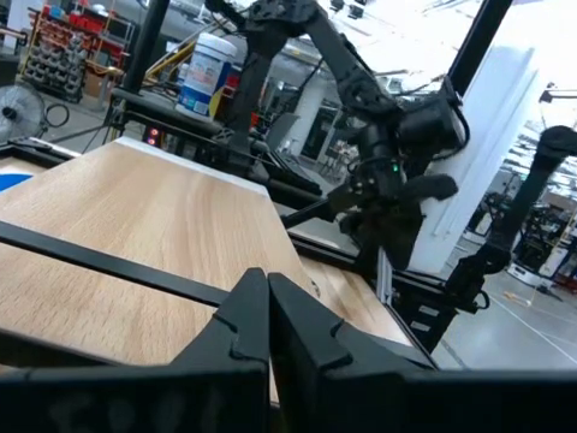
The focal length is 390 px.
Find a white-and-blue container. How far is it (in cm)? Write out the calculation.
Location: (206, 70)
Edge pixels: (187, 71), (224, 83)
Size in the image = sqrt((224 - 187)^2 + (83 - 71)^2) = 39 px
Actual size ≈ 10.6 cm
Depth = focal length * actual size / size in the image = 390 * 10.6 / 39 = 106.0 cm
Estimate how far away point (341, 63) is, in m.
0.58
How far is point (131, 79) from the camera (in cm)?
119.1
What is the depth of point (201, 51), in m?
1.03
